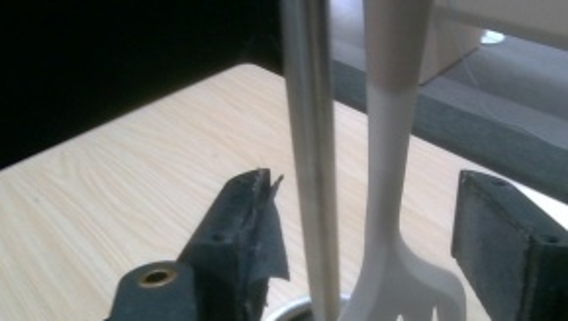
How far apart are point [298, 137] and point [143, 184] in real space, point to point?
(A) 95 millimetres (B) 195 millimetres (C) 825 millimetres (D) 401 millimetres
(D)
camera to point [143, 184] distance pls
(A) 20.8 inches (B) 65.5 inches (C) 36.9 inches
(A)
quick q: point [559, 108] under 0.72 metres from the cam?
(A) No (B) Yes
(A)
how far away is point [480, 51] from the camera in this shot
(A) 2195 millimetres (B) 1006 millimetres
(A)
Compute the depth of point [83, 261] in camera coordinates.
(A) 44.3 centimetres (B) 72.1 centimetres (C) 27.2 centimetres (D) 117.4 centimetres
(A)
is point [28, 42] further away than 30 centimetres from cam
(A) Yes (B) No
(A)
